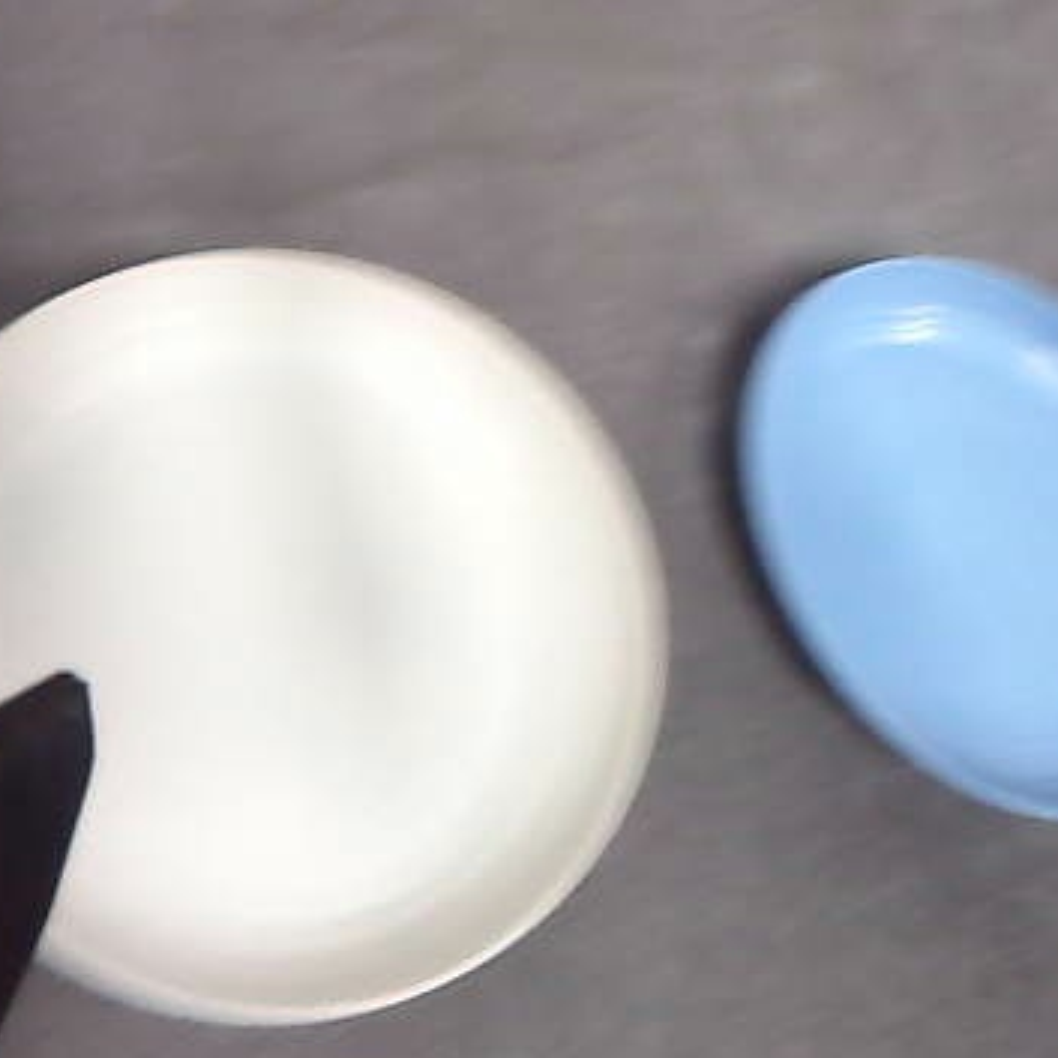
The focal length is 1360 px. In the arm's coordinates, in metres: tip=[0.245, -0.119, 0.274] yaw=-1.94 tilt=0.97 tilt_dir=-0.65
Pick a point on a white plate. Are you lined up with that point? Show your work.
White plate: pixel (274, 493)
Spot straight below the gripper: (206, 1023)
Offset right in the image ≈ -0.001 m
Offset up in the image ≈ 0.139 m
Image right, in the arm's axes = (cos(yaw), sin(yaw)) = (cos(-1.94), sin(-1.94)) = (-0.361, -0.933)
Image up, in the arm's axes = (-sin(yaw), cos(yaw)) = (0.933, -0.361)
Move = offset right × image right + offset up × image up = -0.001 × (-0.361, -0.933) + 0.139 × (0.933, -0.361) = (0.130, -0.049) m
Goal = tip + move = (0.245, -0.119) + (0.130, -0.049) = (0.375, -0.168) m
Distance to move = √(0.130² + (-0.049)²) = 0.139 m
Lined up (within 0.02 m)? 0.139 ≥ 0.02, so no
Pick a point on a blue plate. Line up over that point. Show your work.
Blue plate: pixel (987, 508)
Spot straight below the gripper: (206, 1023)
Offset right in the image ≈ 0.251 m
Offset up in the image ≈ 0.180 m
Image right, in the arm's axes = (cos(yaw), sin(yaw)) = (cos(-1.94), sin(-1.94)) = (-0.361, -0.933)
Image up, in the arm's axes = (-sin(yaw), cos(yaw)) = (0.933, -0.361)
Move = offset right × image right + offset up × image up = 0.251 × (-0.361, -0.933) + 0.180 × (0.933, -0.361) = (0.077, -0.299) m
Goal = tip + move = (0.245, -0.119) + (0.077, -0.299) = (0.322, -0.418) m
Distance to move = √(0.077² + (-0.299)²) = 0.309 m
Lined up before moving (within 0.02 m)? 0.309 ≥ 0.02, so no
